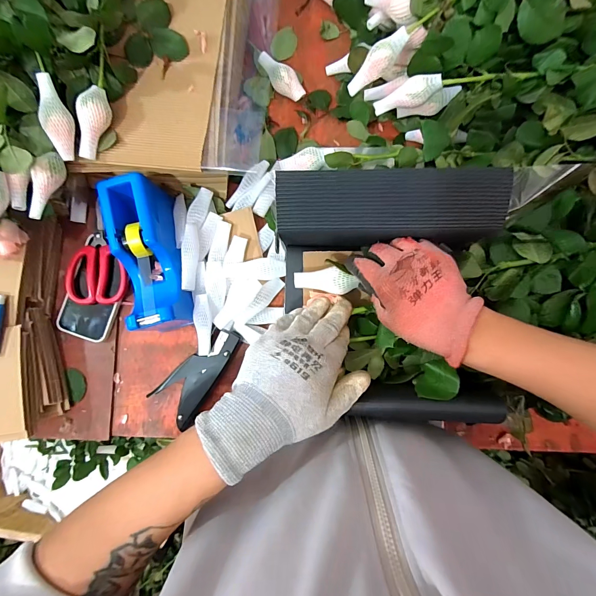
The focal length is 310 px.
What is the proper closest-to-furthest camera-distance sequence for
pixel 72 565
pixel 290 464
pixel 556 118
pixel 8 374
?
pixel 72 565, pixel 290 464, pixel 556 118, pixel 8 374

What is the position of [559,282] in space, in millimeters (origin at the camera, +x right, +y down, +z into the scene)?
(258, -15, 307)

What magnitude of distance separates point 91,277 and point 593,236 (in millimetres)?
640

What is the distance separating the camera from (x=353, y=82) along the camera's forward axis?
407 millimetres

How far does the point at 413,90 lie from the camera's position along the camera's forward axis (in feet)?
1.286

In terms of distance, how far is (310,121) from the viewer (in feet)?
1.596

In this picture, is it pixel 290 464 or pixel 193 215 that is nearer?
pixel 290 464

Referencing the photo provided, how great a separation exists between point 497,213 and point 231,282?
1.072 ft

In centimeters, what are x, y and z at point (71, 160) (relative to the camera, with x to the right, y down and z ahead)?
(-27.6, -16.8, 37.9)

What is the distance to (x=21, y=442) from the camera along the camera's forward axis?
1.057 metres

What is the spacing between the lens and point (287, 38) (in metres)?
0.500

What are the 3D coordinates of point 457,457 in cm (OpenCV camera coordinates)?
(14.7, 14.7, 28.7)

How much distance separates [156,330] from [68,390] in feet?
0.509

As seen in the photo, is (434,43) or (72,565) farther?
(434,43)

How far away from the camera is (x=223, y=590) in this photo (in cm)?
18.9

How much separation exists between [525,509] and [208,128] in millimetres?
484

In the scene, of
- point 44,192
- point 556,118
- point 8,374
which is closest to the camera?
point 556,118

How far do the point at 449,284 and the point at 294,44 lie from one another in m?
0.480

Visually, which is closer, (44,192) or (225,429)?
(225,429)

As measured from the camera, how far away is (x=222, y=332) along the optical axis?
0.449m

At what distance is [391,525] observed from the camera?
0.675 feet

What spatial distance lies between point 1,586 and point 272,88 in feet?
2.029

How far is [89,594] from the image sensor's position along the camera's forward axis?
210 millimetres
